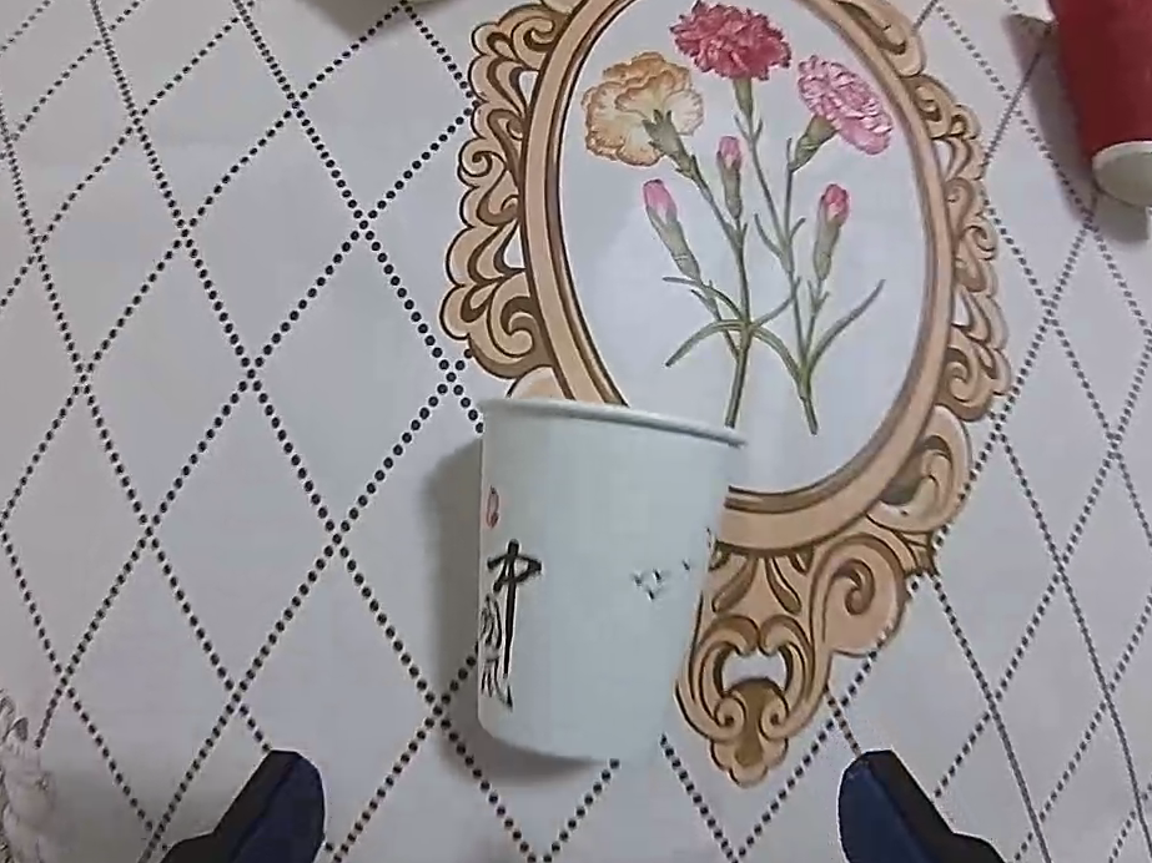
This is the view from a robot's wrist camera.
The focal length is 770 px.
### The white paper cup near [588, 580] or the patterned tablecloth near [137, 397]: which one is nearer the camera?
white paper cup

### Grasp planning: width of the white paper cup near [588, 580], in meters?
0.06

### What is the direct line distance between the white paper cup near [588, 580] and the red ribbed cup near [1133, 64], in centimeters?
33

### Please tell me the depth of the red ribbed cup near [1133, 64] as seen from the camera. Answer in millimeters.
217

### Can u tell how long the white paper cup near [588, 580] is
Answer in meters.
0.09

